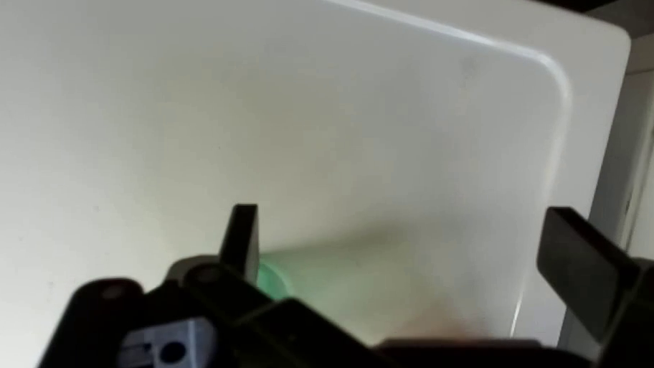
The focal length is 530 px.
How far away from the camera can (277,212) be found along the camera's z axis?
36.2cm

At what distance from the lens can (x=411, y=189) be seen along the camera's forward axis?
0.377 metres

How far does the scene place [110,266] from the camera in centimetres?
34.6

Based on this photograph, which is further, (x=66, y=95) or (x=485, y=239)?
(x=485, y=239)

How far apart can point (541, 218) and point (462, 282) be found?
0.245ft

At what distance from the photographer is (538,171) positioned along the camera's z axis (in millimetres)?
392

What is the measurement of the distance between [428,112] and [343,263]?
123mm

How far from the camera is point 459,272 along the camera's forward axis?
38.7 centimetres

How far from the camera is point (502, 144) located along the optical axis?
1.268ft

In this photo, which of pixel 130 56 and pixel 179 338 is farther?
pixel 130 56

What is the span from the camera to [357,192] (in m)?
0.371

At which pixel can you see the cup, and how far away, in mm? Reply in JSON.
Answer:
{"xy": [271, 277], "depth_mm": 360}

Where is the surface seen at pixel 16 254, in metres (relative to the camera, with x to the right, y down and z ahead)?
(-0.203, 0.046, 0.335)

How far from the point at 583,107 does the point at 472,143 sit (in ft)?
0.288

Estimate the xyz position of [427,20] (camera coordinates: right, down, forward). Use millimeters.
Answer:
(70, -115, 370)

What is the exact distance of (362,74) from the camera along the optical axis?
1.200 ft

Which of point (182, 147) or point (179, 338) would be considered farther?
point (182, 147)

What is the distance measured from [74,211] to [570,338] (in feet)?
1.372
